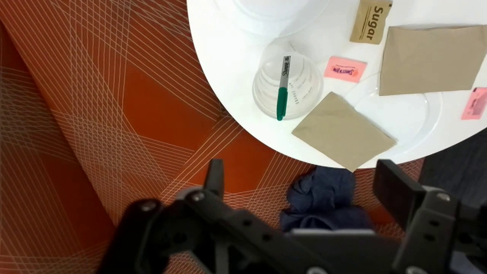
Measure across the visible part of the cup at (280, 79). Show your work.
Physical size ≈ 9.8 cm
Endpoints: (257, 71), (319, 93)
Size in pixels = sqrt((319 - 257)^2 + (93 - 71)^2) = 66 px
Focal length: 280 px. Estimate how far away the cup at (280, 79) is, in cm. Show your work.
Depth = focal length * physical size / size in pixels = 280 * 9.8 / 66 = 41.6 cm
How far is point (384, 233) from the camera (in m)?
1.074
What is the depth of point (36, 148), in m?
0.767
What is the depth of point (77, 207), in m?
0.906
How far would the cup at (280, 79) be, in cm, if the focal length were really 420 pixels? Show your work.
Depth = focal length * physical size / size in pixels = 420 * 9.8 / 66 = 62.4 cm
